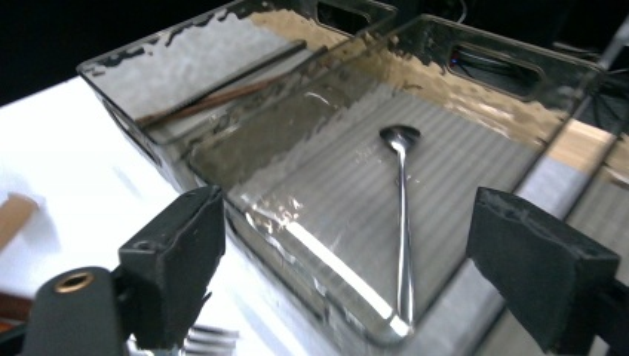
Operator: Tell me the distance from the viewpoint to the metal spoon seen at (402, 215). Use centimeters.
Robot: The depth is 24.5cm.
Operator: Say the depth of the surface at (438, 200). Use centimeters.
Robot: I'd estimate 25.2cm.
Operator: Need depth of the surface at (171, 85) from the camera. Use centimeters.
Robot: Estimated at 34.5cm.
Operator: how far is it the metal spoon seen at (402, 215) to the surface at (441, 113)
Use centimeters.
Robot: About 13.5cm.
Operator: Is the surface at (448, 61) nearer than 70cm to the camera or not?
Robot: Yes
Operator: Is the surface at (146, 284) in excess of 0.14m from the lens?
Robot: No
